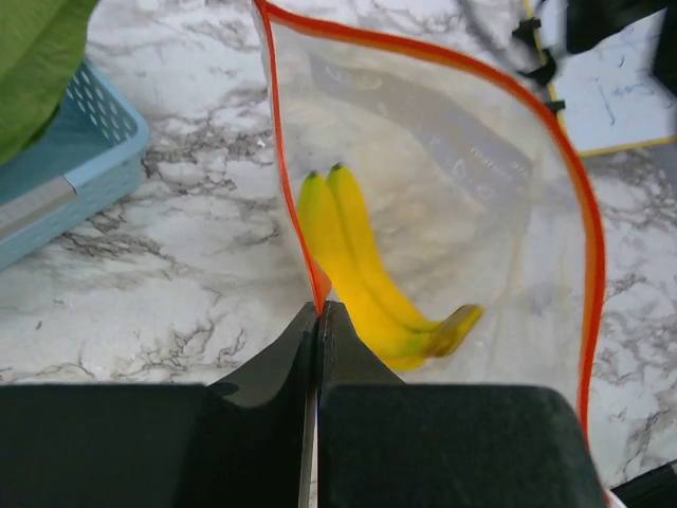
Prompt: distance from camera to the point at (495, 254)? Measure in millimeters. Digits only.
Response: 466

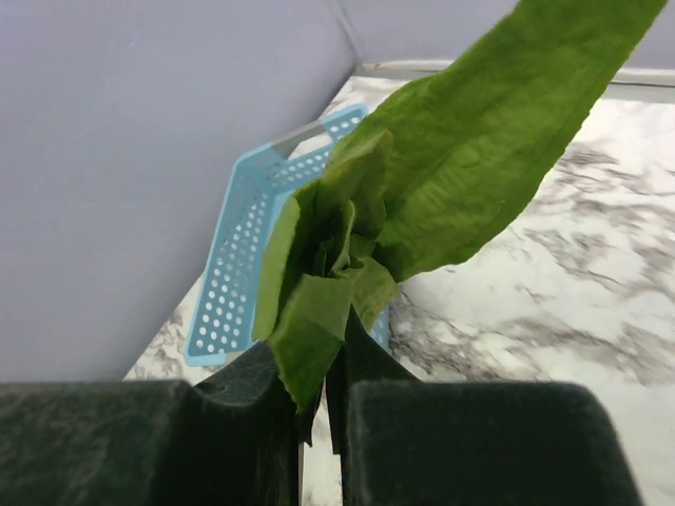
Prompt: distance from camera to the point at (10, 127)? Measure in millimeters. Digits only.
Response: 460

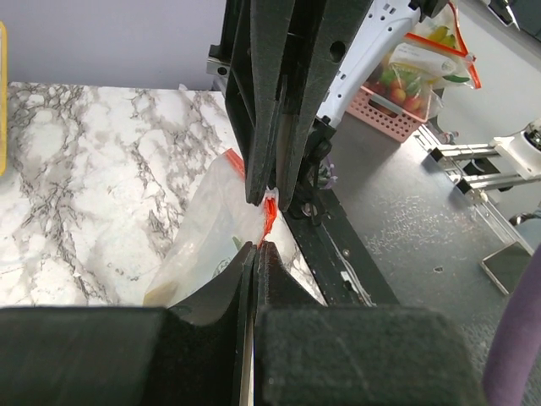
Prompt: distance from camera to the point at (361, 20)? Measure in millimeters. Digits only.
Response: 151

